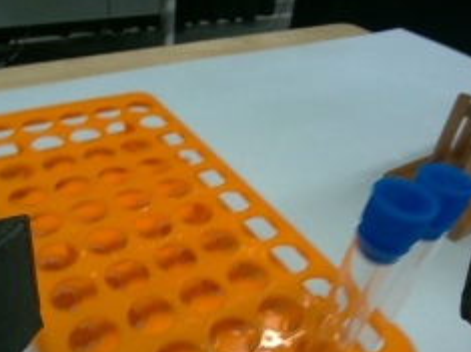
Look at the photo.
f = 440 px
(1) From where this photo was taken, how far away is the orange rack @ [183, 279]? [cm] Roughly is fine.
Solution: 18 centimetres
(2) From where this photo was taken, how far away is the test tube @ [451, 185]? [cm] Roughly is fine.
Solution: 12 centimetres
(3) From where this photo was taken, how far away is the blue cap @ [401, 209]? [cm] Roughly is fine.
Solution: 11 centimetres
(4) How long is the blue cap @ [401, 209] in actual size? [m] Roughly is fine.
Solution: 0.02 metres
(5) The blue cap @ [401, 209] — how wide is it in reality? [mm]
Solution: 15 millimetres
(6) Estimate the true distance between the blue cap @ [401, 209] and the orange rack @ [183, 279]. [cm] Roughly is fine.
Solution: 10 centimetres
